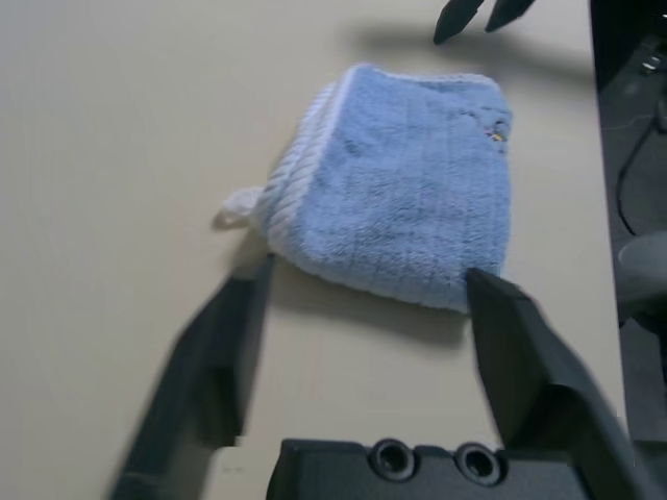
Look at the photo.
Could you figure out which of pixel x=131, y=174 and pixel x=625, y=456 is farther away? pixel x=131, y=174
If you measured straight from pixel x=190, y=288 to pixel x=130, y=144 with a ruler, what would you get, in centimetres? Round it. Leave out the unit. 13
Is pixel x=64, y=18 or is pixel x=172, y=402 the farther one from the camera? pixel x=64, y=18
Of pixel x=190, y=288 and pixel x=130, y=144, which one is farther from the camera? pixel x=130, y=144
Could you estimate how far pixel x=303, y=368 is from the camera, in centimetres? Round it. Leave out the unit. 20
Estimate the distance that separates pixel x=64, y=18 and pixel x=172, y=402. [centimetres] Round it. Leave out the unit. 39
